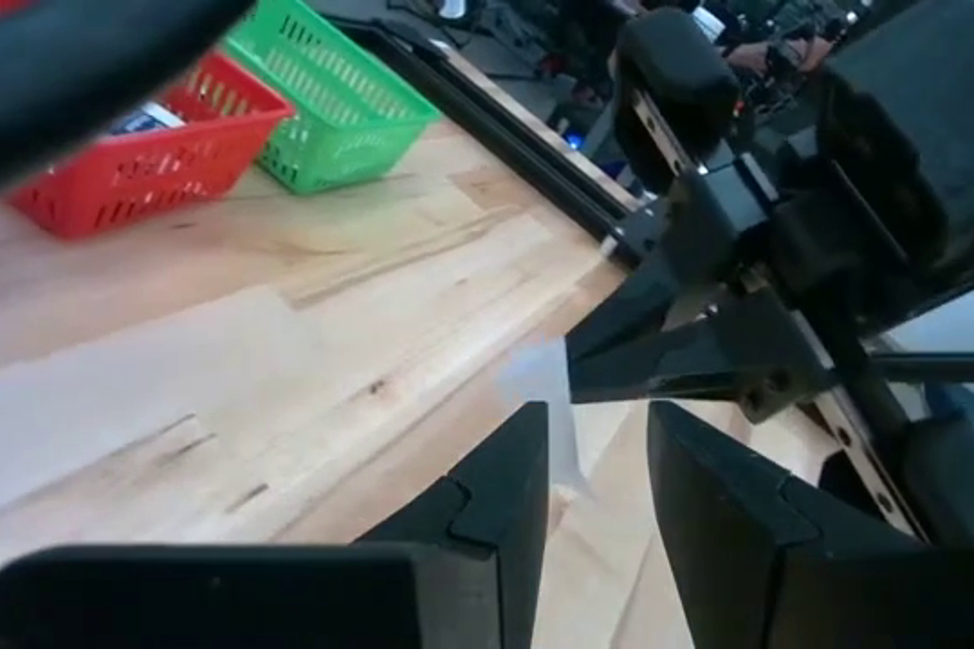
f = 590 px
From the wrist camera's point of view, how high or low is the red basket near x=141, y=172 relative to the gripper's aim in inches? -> Up by 1.4 in
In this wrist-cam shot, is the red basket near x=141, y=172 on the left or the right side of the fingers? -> Left
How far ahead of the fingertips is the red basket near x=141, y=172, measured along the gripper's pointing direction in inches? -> 5.4 in
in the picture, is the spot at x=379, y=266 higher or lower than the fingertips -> Higher
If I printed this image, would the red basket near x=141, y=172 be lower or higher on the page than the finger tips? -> Higher
